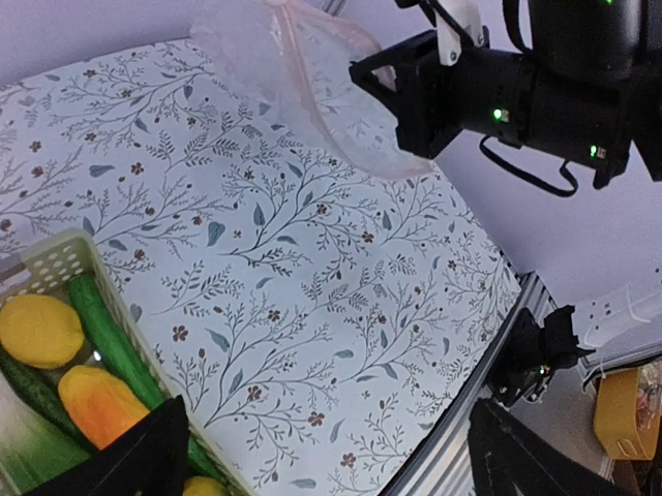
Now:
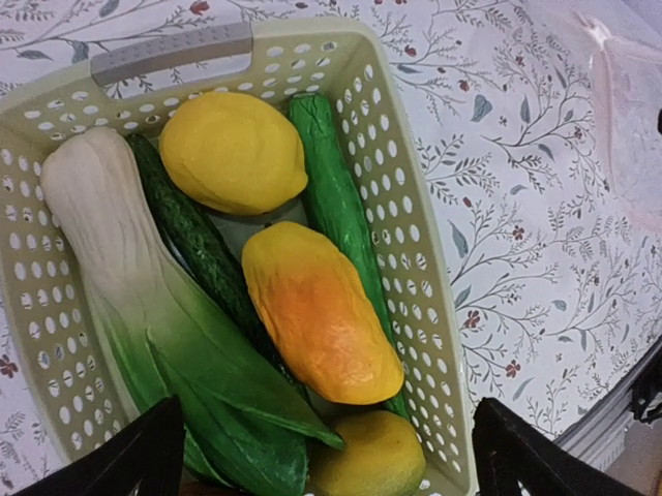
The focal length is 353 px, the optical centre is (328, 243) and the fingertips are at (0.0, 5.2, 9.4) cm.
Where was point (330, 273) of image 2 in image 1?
[102, 391]
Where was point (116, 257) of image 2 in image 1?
out of view
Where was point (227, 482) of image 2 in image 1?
out of view
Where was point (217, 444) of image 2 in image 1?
out of view
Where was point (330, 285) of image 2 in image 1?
[104, 398]
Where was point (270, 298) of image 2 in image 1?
[76, 414]
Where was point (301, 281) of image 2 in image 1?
[87, 400]
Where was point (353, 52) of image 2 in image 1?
[84, 246]
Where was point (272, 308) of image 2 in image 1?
[80, 420]
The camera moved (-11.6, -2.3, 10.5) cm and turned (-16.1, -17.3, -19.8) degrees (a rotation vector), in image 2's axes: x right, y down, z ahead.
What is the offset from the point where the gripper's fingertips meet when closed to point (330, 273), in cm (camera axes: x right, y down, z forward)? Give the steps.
Same point in image 1: (102, 391)
Lens distortion: too large to triangulate
Estimated depth ≈ 17.2 cm
Right of the camera = (x − centre x) × depth ÷ focal length = (330 − 328) × 17.2 ÷ 353 = 0.1 cm
Down from the camera = (y − centre y) × depth ÷ focal length = (273 − 243) × 17.2 ÷ 353 = 1.5 cm
From the fingertips = (right, down, depth) − fingertips = (0.1, 1.5, 17.2) − (0.0, 5.2, 9.4) = (0.1, -3.7, 7.8) cm
Is that point where the fingertips would close? no
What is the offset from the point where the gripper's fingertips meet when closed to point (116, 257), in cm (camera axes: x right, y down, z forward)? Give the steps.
Same point in image 1: out of view, so can't triangulate
Estimated depth ≈ 15.4 cm
Right of the camera ≈ -10.5 cm
Down from the camera ≈ 0.7 cm
From the fingertips = (right, down, depth) − fingertips = (-10.5, 0.7, 15.4) − (0.0, 5.2, 9.4) = (-10.5, -4.5, 6.0) cm
Is that point where the fingertips would close? no
